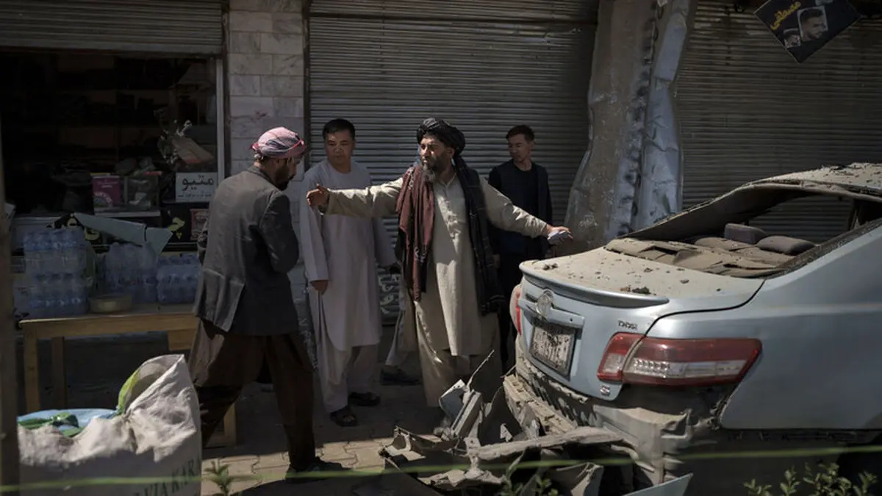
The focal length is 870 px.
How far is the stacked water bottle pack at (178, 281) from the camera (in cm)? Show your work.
Edges: (178, 254), (178, 303)
Actual size ≈ 30.4 cm
Apparent size = 303 - 254 = 49 px
Distance from the camera = focal length · actual size / apparent size = 870 · 30.4 / 49 = 539.8 cm
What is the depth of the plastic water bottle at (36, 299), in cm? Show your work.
Edges: (34, 276), (36, 318)
Actual size ≈ 23.9 cm
Apparent size = √((36 - 34)² + (318 - 276)²) = 42 px
Distance from the camera = focal length · actual size / apparent size = 870 · 23.9 / 42 = 495.1 cm
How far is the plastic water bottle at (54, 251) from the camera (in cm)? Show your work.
Edges: (55, 230), (55, 273)
Actual size ≈ 25.0 cm
Apparent size = 273 - 230 = 43 px
Distance from the camera = focal length · actual size / apparent size = 870 · 25.0 / 43 = 505.8 cm
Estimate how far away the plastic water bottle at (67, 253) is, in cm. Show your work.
Edges: (65, 229), (70, 273)
Actual size ≈ 25.7 cm
Apparent size = √((70 - 65)² + (273 - 229)²) = 44 px
Distance from the camera = focal length · actual size / apparent size = 870 · 25.7 / 44 = 508.2 cm
